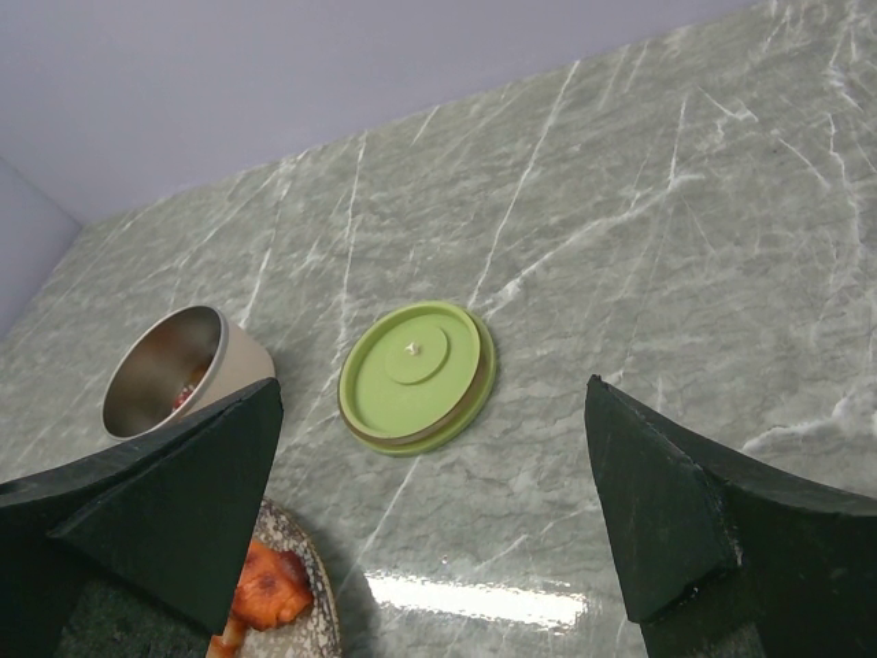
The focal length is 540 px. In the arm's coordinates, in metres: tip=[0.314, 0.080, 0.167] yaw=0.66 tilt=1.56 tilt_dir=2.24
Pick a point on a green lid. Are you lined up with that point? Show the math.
Green lid: pixel (418, 376)
Spot straight below the gripper: (583, 551)
Error right in the picture ~ -0.088 m
Error up in the picture ~ 0.116 m
Picture right, in the arm's axes = (cos(yaw), sin(yaw)) = (cos(0.66), sin(0.66)) = (0.790, 0.613)
Picture up, in the arm's axes = (-sin(yaw), cos(yaw)) = (-0.613, 0.790)
Move = error right * picture right + error up * picture up = -0.088 * (0.790, 0.613) + 0.116 * (-0.613, 0.790) = (-0.141, 0.038) m
Goal = tip + move = (0.314, 0.080) + (-0.141, 0.038) = (0.173, 0.118) m
Distance to move = sqrt((-0.141)**2 + 0.038**2) = 0.146 m
Lined up (within 0.02 m)? 0.146 >= 0.02, so no
